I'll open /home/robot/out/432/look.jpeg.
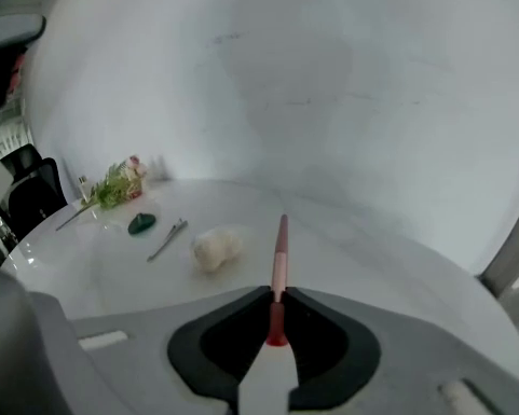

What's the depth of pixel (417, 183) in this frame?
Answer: around 26.2 cm
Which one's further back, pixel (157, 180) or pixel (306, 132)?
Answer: pixel (157, 180)
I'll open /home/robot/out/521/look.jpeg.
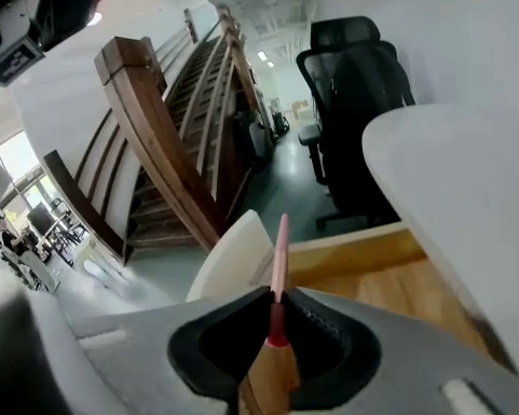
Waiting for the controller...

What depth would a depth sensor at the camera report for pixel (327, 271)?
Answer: around 23.2 cm
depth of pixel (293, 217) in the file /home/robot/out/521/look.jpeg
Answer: around 127.8 cm
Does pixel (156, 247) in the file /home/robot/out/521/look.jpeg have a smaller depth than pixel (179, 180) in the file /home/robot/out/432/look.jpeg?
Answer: no
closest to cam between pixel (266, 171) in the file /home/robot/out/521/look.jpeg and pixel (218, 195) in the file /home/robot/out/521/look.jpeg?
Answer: pixel (218, 195) in the file /home/robot/out/521/look.jpeg
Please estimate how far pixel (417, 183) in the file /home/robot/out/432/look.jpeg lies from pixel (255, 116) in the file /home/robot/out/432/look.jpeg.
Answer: around 38.4 cm
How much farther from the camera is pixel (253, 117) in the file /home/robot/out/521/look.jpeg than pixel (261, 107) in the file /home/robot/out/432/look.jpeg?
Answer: 159.7 cm
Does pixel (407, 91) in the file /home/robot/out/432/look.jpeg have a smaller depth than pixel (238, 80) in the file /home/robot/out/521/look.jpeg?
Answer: yes
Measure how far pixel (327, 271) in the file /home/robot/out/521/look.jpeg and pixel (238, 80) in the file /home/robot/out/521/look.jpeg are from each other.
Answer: around 272.1 cm
